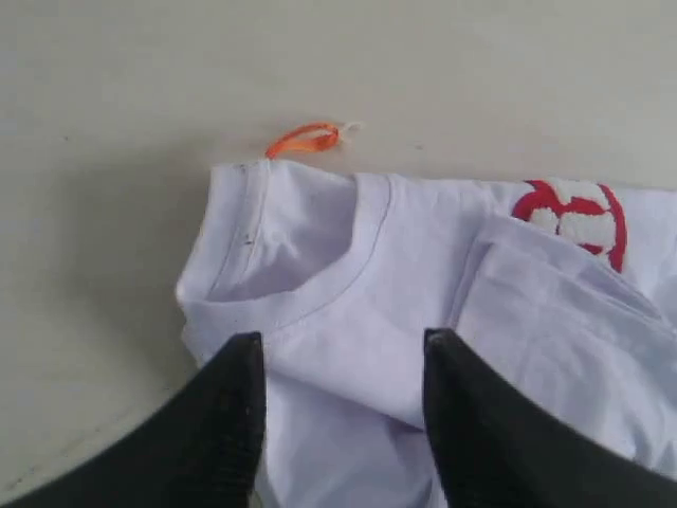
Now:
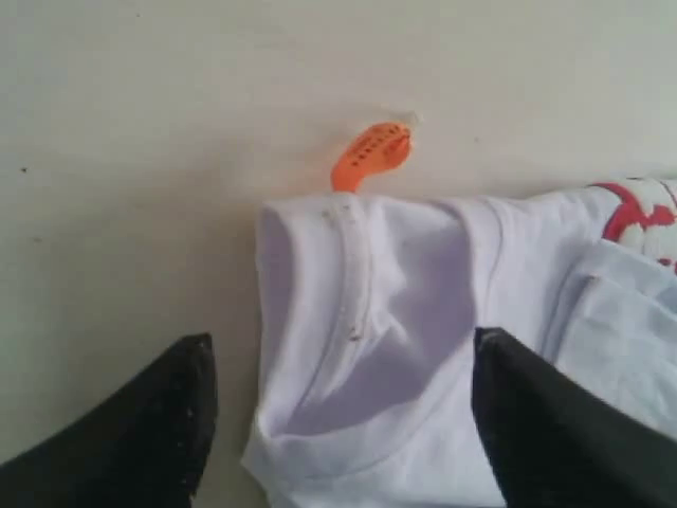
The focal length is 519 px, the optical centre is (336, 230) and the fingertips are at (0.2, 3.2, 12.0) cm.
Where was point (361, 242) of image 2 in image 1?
[259, 182]
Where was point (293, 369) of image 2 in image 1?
[204, 258]
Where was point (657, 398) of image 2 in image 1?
[573, 361]
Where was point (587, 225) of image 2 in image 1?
[489, 204]
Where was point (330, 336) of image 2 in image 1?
[231, 240]
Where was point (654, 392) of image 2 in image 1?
[570, 354]
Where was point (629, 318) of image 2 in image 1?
[538, 284]
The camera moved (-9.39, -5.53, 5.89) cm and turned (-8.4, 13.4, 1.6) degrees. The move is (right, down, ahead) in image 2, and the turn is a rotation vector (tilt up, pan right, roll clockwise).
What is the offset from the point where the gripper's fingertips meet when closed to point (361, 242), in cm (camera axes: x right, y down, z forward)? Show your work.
In image 1: (259, 182)
Lens distortion: small
Without the rotation = (259, 182) rotated by (8.4, -13.4, -1.6) degrees = (121, 102)
Disparity in x = 121 - 361 = -240 px
Pixels from centre = 121 - 336 = -215 px
Depth = (focal length × move right - pixels from centre × move ahead) / disparity = (519 × (-9.39) - (-215) × 5.89) / (-240) = (-4873.41 - (-1266.35)) / (-240) = -3607.06 / (-240) = 15.0 cm
Right of the camera = (x - centre x) × depth / focal length = (361 - 336) × 15.0 / 519 = 0.7 cm
Down from the camera = (y - centre y) × depth / focal length = (242 - 230) × 15.0 / 519 = 0.3 cm
Offset = (right, down, depth) - fingertips = (0.7, 0.3, 15.0) - (0.2, 3.2, 12.0) = (0.5, -2.9, 3.0) cm
Between the fingers? no
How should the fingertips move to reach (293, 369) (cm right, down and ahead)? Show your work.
In image 1: (204, 258)
Lens distortion: small
Without the rotation = (204, 258) rotated by (8.4, -13.4, -1.6) degrees = (63, 186)
Disparity in x = 63 - 293 = -230 px
Pixels from centre = 63 - 336 = -273 px
Depth = (focal length × move right - pixels from centre × move ahead) / disparity = (519 × (-9.39) - (-273) × 5.89) / (-230) = (-4873.41 - (-1607.97)) / (-230) = -3265.44 / (-230) = 14.2 cm
Right of the camera = (x - centre x) × depth / focal length = (293 - 336) × 14.2 / 519 = -1.2 cm
Down from the camera = (y - centre y) × depth / focal length = (369 - 230) × 14.2 / 519 = 3.8 cm
Offset = (right, down, depth) - fingertips = (-1.2, 3.8, 14.2) - (0.2, 3.2, 12.0) = (-1.4, 0.6, 2.2) cm
Between the fingers? no
